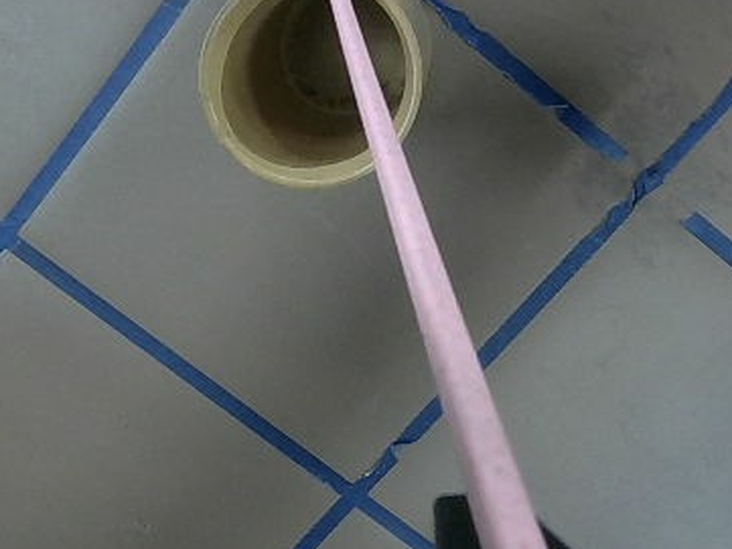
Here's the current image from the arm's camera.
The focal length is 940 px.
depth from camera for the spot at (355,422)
527 mm
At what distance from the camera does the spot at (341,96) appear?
459 mm
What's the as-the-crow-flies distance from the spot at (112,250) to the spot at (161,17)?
127 mm
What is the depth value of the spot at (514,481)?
148 mm
